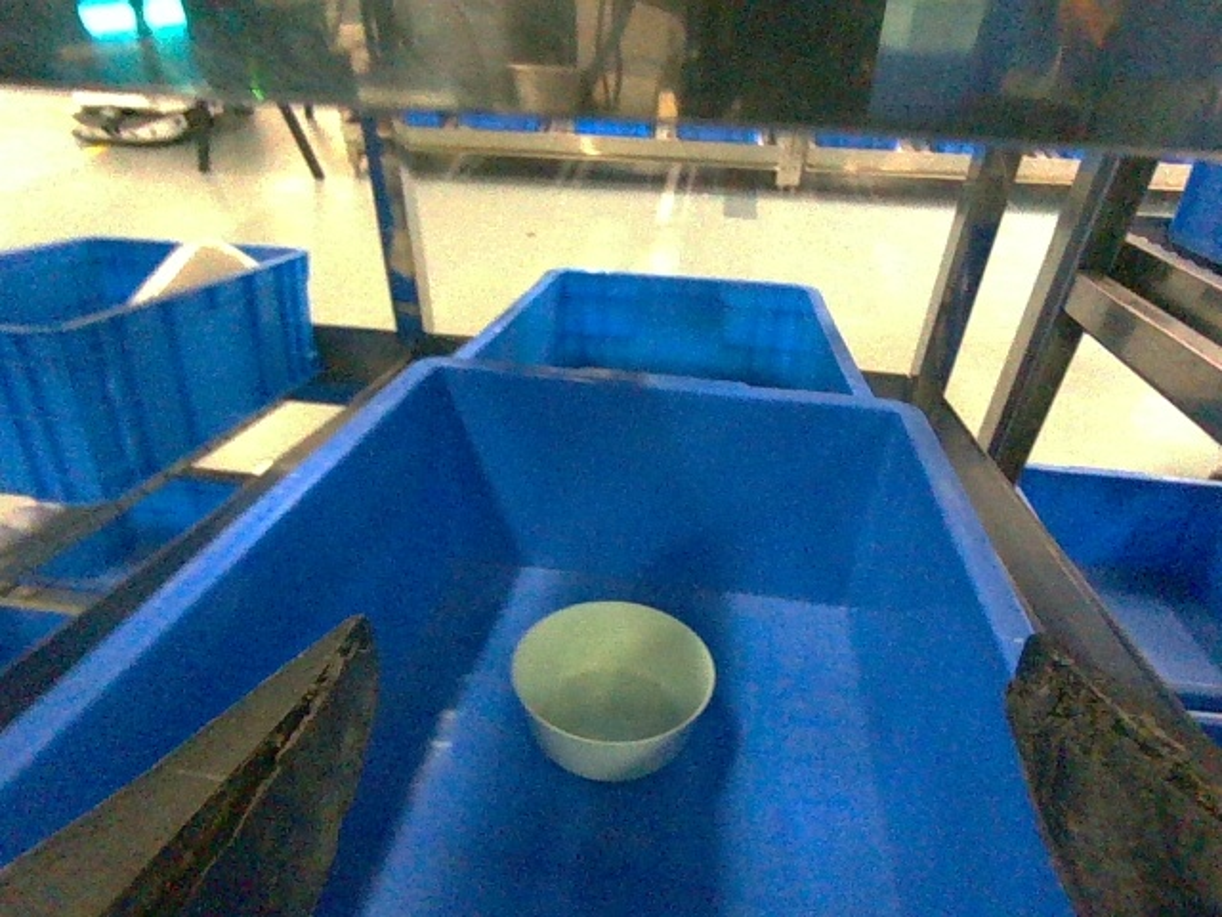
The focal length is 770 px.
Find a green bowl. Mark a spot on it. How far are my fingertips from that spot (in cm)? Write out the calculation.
Where the fingertips would meet: at (693, 647), depth ≈ 10.1 cm
Green bowl: at (613, 688), depth ≈ 49.9 cm
Ahead = object depth - fingertip depth = 49.9 - 10.1 = 39.8 cm
Right of the fingertips ≈ -1.7 cm
Down from the fingertips ≈ 11.7 cm
Total distance = sqrt(ahead^2 + right^2 + down^2) = sqrt(39.8^2 + (-1.7)^2 + 11.7^2) = 41.5 cm
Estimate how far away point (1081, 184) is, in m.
0.766
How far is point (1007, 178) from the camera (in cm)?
78.0
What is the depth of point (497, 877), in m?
0.390
